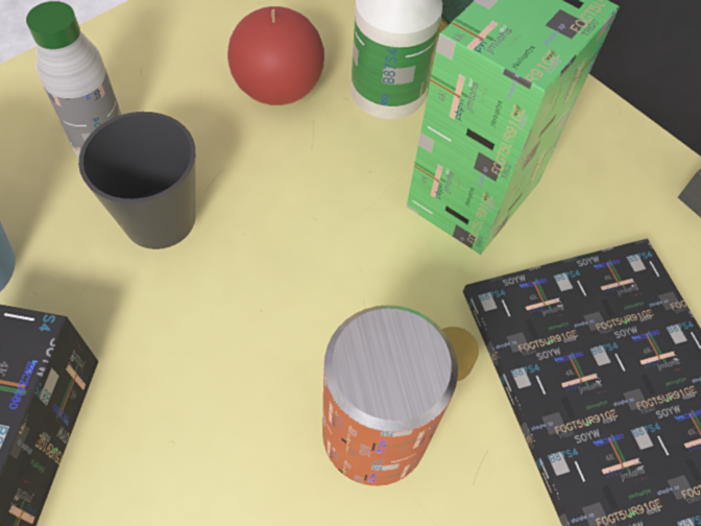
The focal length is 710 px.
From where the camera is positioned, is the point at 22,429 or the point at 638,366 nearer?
the point at 22,429

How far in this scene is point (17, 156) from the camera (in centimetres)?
54.9

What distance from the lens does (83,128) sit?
51.1 centimetres

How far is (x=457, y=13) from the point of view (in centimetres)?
61.1

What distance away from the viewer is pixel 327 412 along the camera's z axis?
37.6 cm

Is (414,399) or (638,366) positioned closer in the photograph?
(414,399)

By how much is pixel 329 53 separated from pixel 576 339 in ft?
1.047

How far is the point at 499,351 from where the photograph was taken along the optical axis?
1.550ft

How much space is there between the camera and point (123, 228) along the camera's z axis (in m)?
0.490

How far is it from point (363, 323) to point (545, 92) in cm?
15.4

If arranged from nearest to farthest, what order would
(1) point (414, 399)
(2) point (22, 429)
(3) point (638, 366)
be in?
1. (1) point (414, 399)
2. (2) point (22, 429)
3. (3) point (638, 366)

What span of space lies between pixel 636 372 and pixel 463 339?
116 mm

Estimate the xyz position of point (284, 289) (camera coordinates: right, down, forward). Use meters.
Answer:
(-0.047, 0.019, 0.501)

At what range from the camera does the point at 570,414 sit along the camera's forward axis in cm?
45.3

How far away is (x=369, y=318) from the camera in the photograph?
357 millimetres

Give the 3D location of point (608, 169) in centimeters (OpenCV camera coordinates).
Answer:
(20.4, -7.4, 56.5)

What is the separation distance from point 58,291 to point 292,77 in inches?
9.05

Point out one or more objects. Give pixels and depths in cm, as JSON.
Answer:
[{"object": "box", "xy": [500, 109], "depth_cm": 40.4}, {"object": "cup", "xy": [141, 171], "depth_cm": 51.5}, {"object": "bottle", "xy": [71, 71], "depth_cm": 46.8}]
